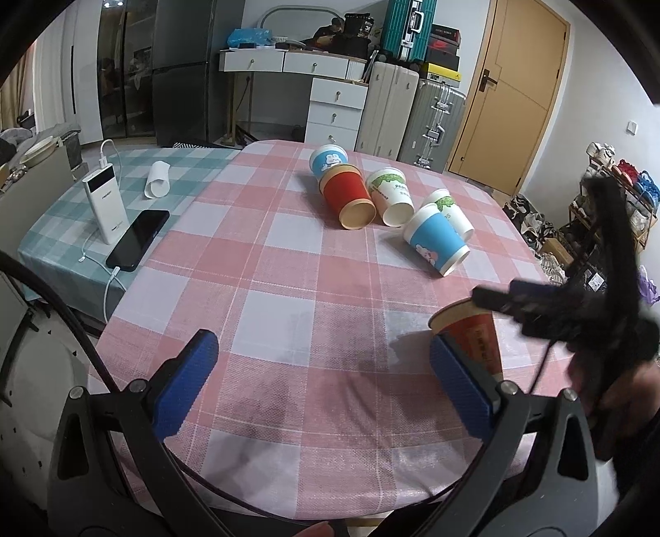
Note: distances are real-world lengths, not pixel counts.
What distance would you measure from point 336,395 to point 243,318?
4.71 inches

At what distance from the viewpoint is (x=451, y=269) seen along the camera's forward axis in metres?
0.345

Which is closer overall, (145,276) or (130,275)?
(145,276)

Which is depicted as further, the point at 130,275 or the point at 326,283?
the point at 130,275

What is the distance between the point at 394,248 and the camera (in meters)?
0.364

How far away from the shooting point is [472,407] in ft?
0.224

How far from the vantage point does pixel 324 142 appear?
5.402ft

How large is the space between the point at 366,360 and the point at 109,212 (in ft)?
1.751

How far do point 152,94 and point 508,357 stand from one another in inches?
99.24

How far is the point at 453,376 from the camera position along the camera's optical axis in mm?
87

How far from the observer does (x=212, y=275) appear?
0.924 feet

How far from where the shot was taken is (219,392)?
0.190m

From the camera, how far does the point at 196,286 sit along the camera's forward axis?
0.266 meters

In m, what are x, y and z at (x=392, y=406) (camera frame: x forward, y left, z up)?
(0.203, -0.063, -0.133)

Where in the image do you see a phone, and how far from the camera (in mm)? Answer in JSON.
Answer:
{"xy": [138, 240], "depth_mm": 407}

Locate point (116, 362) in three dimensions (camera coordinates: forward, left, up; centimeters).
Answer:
(17.8, 20.8, -10.1)

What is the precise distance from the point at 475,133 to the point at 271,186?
242.2 centimetres

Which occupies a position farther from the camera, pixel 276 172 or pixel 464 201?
pixel 464 201

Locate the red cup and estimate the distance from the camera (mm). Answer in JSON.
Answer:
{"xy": [474, 335], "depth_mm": 192}
